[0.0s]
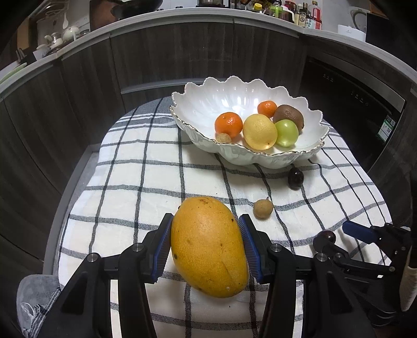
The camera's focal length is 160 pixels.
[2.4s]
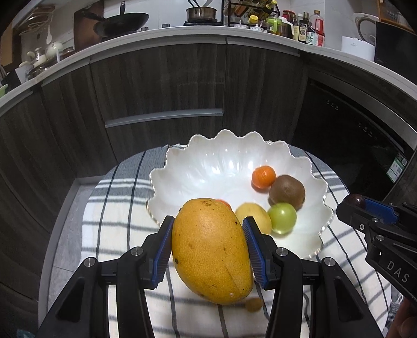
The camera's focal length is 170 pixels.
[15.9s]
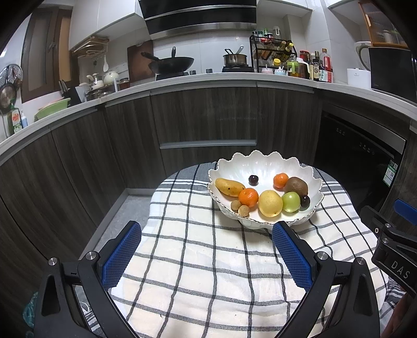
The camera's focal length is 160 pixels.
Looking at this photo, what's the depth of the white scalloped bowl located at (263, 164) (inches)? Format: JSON {"answer_in": 18.2}
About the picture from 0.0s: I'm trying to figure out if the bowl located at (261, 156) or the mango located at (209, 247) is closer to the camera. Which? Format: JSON {"answer": "mango"}
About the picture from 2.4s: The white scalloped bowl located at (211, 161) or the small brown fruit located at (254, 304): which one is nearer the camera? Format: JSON {"answer": "small brown fruit"}
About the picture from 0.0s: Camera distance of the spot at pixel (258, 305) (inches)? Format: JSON {"answer_in": 4.4}
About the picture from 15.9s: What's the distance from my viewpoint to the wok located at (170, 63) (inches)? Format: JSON {"answer_in": 32.3}
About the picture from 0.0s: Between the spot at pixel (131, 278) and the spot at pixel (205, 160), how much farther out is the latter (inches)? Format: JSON {"answer_in": 7.5}
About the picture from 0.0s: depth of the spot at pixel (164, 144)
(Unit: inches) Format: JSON {"answer_in": 10.6}
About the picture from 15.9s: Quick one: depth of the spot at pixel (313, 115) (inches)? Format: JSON {"answer_in": 29.2}
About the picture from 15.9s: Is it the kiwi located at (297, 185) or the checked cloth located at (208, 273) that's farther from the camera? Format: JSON {"answer": "kiwi"}
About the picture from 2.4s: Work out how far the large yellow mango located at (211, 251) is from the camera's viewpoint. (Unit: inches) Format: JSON {"answer_in": 3.3}
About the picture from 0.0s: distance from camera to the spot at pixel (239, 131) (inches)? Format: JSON {"answer_in": 9.6}
